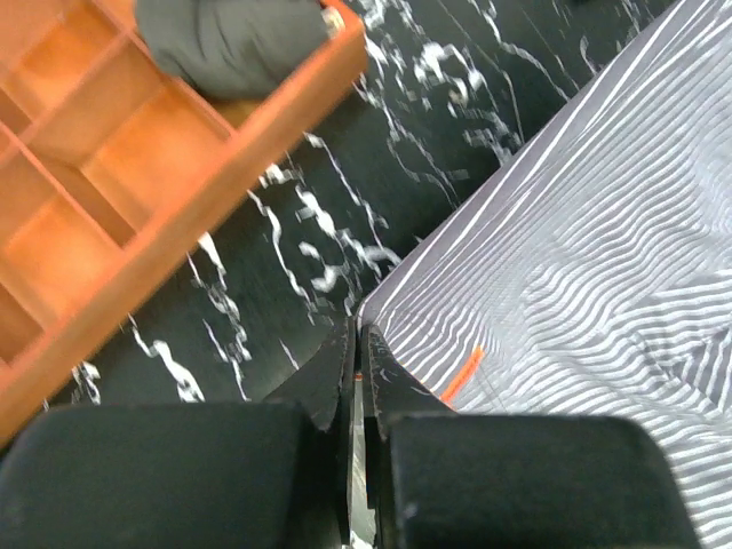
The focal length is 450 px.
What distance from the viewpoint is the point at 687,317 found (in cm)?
24.3

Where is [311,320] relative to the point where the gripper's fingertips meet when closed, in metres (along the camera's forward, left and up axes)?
(0.119, 0.032, -0.006)

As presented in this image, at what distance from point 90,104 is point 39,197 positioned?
0.221 feet

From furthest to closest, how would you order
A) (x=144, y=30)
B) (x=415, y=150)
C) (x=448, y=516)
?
(x=415, y=150), (x=144, y=30), (x=448, y=516)

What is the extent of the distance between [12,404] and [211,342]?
0.355ft

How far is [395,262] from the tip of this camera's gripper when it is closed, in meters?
0.124

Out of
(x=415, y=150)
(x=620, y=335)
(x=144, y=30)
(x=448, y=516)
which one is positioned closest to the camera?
(x=448, y=516)

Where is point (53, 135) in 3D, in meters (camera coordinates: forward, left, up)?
(0.244, 0.174, 0.079)

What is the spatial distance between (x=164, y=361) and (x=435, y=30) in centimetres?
26.4

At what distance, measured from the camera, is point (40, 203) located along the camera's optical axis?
271mm

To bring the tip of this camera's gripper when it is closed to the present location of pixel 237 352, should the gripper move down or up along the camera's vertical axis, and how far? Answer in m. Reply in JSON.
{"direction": "down", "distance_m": 0.025}

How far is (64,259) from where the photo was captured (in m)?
0.273

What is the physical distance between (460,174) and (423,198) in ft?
0.087

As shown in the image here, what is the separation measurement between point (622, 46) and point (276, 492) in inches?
12.89

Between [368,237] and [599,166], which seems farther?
[368,237]

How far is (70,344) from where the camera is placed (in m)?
0.244

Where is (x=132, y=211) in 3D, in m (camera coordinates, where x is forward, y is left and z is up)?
(0.272, 0.145, 0.042)

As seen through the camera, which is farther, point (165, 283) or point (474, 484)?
point (165, 283)

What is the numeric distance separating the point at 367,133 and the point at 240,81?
0.258ft

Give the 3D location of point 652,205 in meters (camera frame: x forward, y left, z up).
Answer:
(0.231, -0.149, 0.038)

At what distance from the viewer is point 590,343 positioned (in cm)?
24.2

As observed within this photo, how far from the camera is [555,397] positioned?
24.4 cm

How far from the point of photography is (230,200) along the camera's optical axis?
266mm

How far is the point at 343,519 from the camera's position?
0.074 metres

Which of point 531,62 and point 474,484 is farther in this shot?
point 531,62

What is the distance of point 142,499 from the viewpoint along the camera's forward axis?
0.100 feet

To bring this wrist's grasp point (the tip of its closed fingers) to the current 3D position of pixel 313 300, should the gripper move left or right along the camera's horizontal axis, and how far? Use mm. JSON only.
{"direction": "left", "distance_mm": 30}
